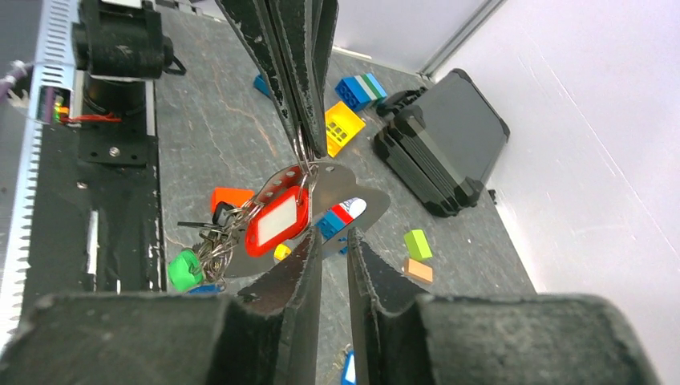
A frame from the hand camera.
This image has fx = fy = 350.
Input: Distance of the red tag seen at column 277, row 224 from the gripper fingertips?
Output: The distance from the fingertips to the red tag seen at column 277, row 224 is 3 cm.
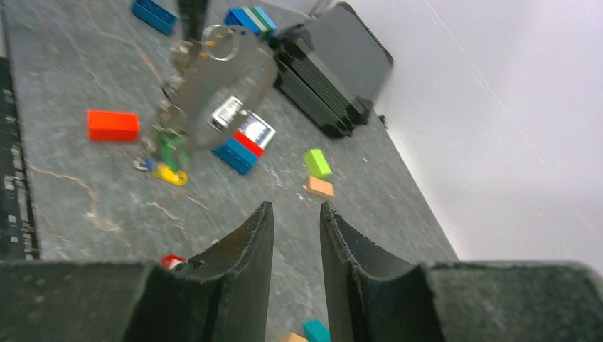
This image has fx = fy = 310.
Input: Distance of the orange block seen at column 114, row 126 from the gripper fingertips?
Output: The distance from the fingertips to the orange block seen at column 114, row 126 is 31 cm.
